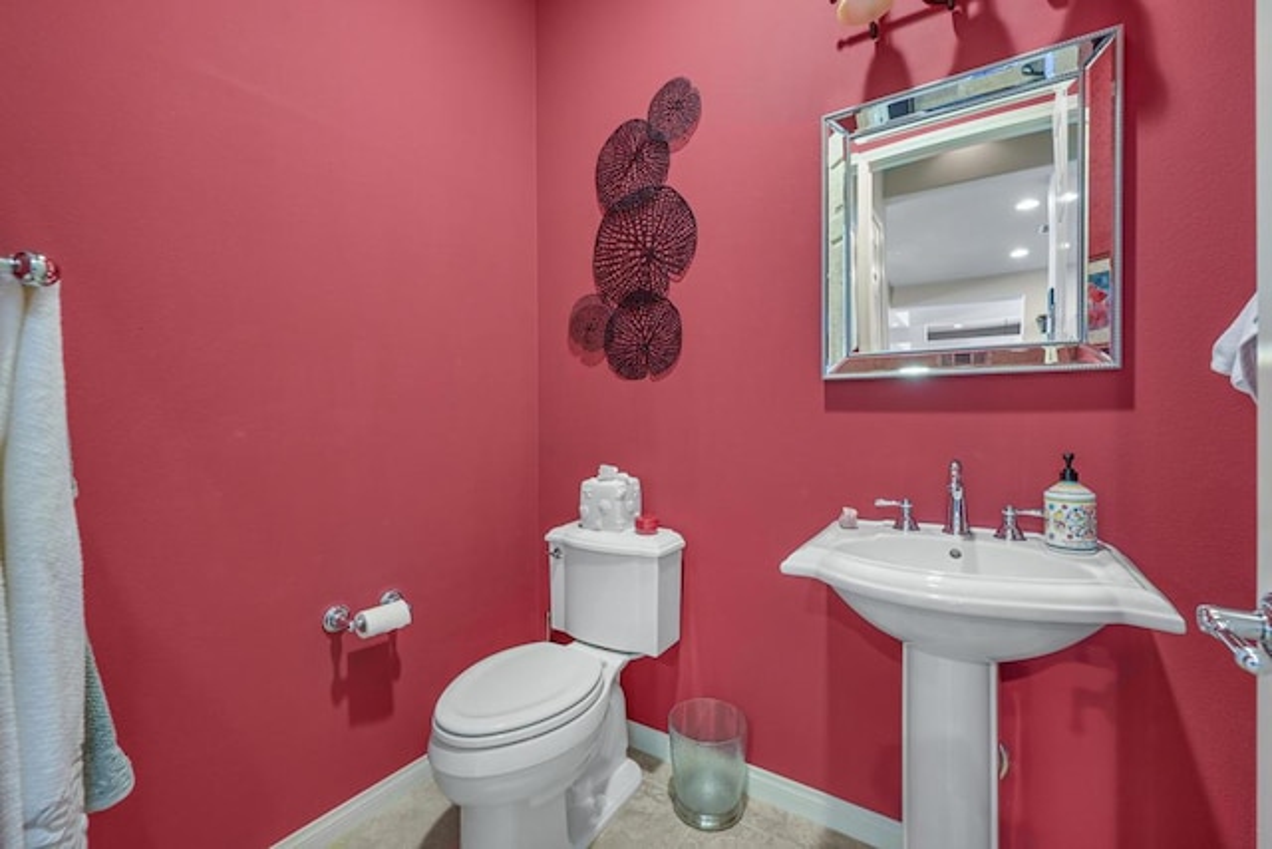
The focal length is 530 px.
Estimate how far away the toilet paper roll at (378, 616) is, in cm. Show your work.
Opposite edges: (351, 629), (411, 610)
True span: about 16.1 cm
Span in pixels = sqrt((411 - 351)^2 + (629 - 610)^2) = 63 px
Distance from the camera = focal length * true span / span in pixels = 530 * 16.1 / 63 = 135.4 cm
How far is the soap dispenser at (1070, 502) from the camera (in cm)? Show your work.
Opposite edges: (1067, 451), (1072, 551)
True span: about 19.4 cm
Span in pixels = sqrt((1072 - 1067)^2 + (551 - 451)^2) = 100 px
Distance from the camera = focal length * true span / span in pixels = 530 * 19.4 / 100 = 102.8 cm
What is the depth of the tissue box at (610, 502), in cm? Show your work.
Opposite edges: (611, 464), (611, 532)
True span: about 20.1 cm
Span in pixels = 532 - 464 = 68 px
Distance from the camera = focal length * true span / span in pixels = 530 * 20.1 / 68 = 156.7 cm
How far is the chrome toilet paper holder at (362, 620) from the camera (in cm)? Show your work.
Opposite edges: (322, 629), (410, 606)
True span: about 22.8 cm
Span in pixels = sqrt((410 - 322)^2 + (629 - 606)^2) = 91 px
Distance from the camera = focal length * true span / span in pixels = 530 * 22.8 / 91 = 132.8 cm
